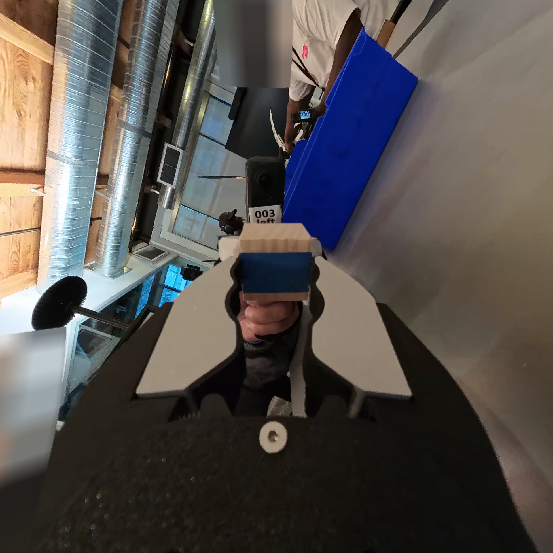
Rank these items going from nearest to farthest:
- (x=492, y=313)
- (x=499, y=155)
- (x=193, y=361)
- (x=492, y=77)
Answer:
(x=193, y=361), (x=492, y=313), (x=499, y=155), (x=492, y=77)

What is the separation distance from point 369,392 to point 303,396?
25.5 cm

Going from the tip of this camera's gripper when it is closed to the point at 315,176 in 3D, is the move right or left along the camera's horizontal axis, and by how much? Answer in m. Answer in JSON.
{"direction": "right", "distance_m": 0.059}

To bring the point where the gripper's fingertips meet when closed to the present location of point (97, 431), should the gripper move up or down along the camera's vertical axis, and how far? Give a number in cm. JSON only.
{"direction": "down", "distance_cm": 4.5}

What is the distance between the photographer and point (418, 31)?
1.374 ft

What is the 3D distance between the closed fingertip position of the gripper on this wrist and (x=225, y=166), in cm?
547.8

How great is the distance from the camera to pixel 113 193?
317.9cm

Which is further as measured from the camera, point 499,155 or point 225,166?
point 225,166

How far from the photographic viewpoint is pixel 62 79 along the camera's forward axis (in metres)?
2.075

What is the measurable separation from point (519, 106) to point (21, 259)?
14.333ft

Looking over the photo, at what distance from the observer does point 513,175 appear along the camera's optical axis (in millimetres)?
138

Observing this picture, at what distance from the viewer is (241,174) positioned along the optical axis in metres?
4.890

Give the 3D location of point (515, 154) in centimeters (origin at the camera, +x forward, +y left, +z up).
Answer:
(14.1, -14.6, 7.4)

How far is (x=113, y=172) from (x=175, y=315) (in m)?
3.935

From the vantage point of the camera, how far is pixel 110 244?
136.46 inches

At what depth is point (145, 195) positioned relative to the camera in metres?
4.730

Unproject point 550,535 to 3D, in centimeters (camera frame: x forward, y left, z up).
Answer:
(7.6, -9.0, -8.5)

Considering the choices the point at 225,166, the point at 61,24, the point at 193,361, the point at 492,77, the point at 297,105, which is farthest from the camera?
the point at 225,166

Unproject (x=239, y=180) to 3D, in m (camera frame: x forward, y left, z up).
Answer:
(4.969, 0.786, 2.063)

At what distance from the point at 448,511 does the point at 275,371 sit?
13.55 inches

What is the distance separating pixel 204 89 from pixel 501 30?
5.187m

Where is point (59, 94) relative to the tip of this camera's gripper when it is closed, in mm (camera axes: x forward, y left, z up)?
(1980, 1983, 1661)

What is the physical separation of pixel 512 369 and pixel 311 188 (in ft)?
1.008

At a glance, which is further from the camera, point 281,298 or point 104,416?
point 281,298

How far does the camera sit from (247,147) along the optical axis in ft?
12.058

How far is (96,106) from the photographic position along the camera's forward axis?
91.64 inches

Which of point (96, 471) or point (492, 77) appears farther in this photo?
point (492, 77)
